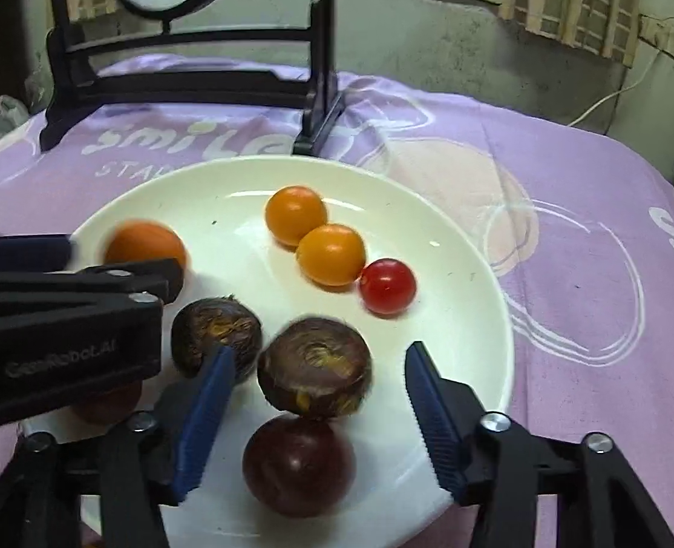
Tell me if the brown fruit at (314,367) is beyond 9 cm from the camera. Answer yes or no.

Yes.

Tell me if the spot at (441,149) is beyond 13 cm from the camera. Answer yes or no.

Yes.

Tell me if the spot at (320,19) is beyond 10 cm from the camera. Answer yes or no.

Yes.

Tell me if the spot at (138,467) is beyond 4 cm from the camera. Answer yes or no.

Yes.

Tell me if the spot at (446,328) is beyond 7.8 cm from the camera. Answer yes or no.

Yes.

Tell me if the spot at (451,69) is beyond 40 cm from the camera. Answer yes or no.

Yes.

